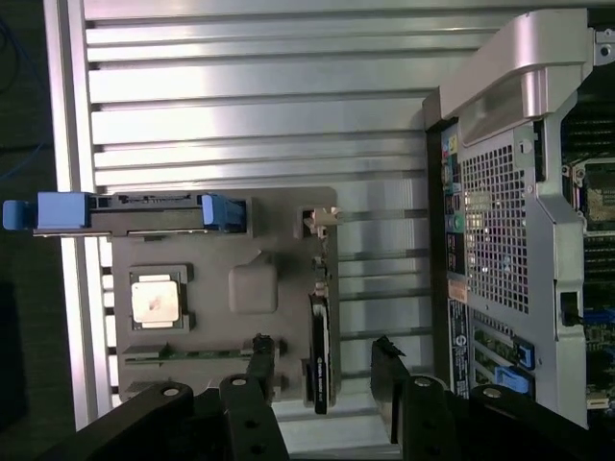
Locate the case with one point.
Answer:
(500, 221)

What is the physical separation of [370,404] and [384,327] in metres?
0.080

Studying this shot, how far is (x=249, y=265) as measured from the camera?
0.774ft

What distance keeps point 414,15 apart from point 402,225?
0.206 metres

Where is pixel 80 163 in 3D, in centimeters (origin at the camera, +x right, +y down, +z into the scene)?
(-22.0, -6.9, 36.4)

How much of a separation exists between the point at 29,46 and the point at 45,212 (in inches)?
53.51

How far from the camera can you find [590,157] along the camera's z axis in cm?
35.8

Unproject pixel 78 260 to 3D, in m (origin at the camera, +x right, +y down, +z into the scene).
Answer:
(-0.223, 0.025, 0.367)

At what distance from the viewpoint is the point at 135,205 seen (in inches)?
8.48

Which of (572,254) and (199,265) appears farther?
(199,265)

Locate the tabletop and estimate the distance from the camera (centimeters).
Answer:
(241, 96), 37.0 centimeters

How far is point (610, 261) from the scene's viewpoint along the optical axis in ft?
1.193

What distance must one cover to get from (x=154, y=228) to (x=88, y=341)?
230 millimetres

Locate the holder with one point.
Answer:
[255, 289]

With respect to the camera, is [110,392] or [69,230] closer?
[69,230]

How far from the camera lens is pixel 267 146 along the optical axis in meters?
0.372

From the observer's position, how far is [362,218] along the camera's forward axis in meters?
0.377

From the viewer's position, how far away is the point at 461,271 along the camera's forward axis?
332mm

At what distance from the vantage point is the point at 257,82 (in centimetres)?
36.9
